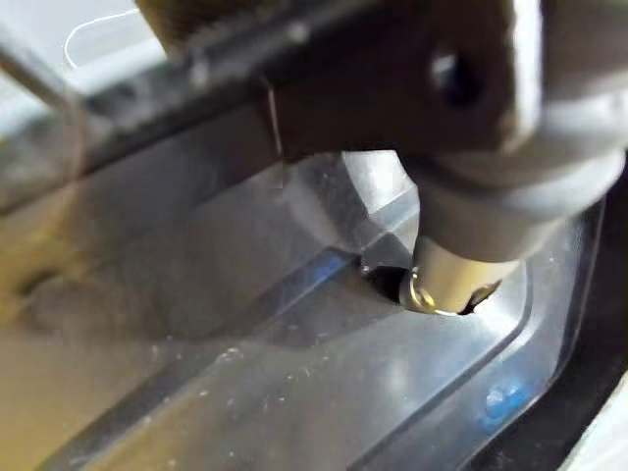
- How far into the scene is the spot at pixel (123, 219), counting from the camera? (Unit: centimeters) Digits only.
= 10.4
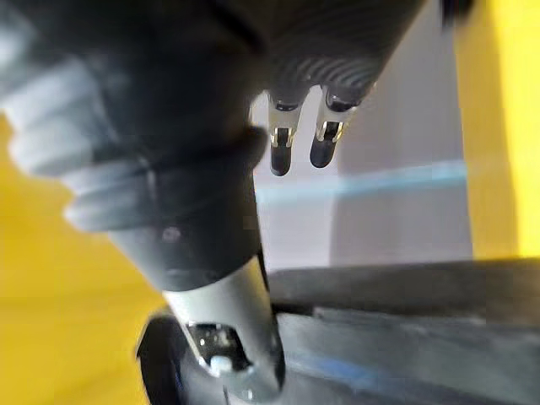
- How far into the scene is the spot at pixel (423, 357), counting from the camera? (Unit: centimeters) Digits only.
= 10.9
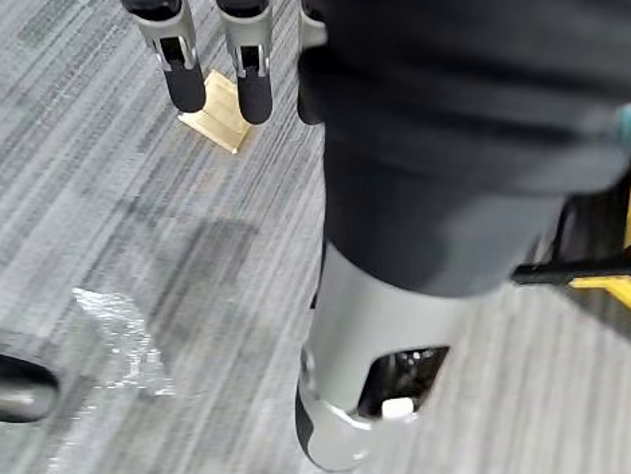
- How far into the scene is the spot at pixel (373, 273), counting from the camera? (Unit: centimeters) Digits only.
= 7.5
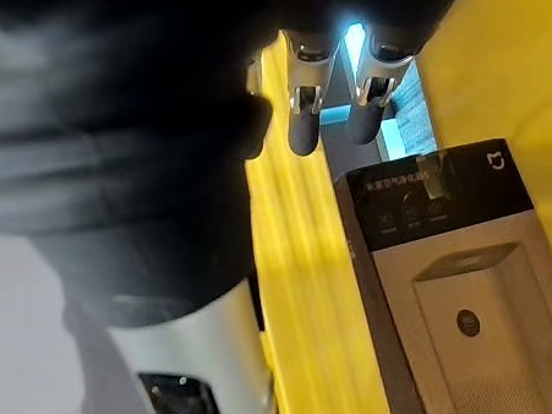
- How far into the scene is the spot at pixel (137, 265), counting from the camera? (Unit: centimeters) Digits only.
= 7.6
